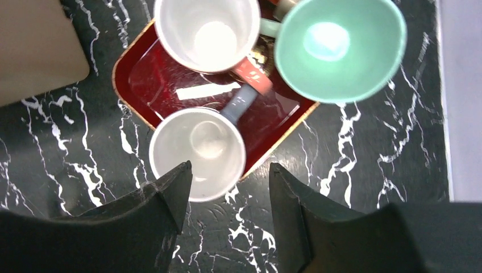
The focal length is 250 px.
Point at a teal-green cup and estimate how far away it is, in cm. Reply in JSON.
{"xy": [340, 44], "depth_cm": 23.8}
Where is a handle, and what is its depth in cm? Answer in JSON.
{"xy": [243, 99], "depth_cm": 19.0}
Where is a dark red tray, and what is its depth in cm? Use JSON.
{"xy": [153, 82], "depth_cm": 25.2}
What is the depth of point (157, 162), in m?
0.18
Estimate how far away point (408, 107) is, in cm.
26.5
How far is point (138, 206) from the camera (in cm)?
7.9
